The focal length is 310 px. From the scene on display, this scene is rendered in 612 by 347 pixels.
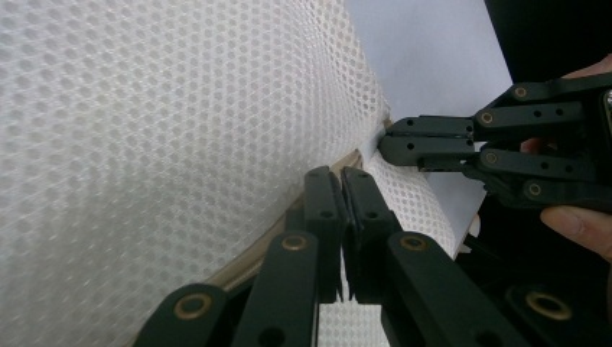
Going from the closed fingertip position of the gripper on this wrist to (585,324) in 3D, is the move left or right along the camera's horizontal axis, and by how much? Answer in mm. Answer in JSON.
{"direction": "right", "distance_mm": 35}

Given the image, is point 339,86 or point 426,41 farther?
point 426,41

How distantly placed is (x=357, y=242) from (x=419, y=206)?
0.332 ft

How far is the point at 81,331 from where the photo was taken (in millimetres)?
76

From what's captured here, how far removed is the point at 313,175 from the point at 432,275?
50 millimetres

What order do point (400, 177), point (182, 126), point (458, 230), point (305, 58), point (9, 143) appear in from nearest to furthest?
1. point (9, 143)
2. point (182, 126)
3. point (305, 58)
4. point (400, 177)
5. point (458, 230)

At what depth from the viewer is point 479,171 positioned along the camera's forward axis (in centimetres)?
14.4

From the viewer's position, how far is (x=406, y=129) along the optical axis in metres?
0.147

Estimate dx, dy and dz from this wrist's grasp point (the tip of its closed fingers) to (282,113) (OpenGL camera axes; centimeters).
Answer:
(-1.8, 3.0, -0.2)

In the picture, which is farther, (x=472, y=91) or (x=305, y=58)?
(x=472, y=91)

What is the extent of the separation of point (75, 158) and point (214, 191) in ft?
0.122

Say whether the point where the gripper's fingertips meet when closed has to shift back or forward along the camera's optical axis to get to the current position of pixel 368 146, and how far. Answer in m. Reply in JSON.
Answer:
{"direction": "forward", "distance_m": 0.038}

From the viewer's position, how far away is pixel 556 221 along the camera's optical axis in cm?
14.4

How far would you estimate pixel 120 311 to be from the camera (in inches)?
3.23

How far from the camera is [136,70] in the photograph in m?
0.090

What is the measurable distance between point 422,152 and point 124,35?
0.123 m

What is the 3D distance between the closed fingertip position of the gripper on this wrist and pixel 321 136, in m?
0.027

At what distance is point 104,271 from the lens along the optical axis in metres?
0.081

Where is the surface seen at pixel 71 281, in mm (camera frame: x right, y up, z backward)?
(-57, -26, -76)

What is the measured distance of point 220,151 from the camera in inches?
3.98

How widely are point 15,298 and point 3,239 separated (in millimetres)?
13

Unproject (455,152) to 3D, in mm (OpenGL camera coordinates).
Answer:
(68, 10, -143)

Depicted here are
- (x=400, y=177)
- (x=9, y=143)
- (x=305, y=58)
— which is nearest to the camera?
(x=9, y=143)

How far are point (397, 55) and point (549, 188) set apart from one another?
3.99 inches

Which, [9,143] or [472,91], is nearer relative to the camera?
[9,143]

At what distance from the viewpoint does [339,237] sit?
0.079 m

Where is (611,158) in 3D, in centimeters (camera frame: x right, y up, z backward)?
(12.8, 0.6, -13.1)
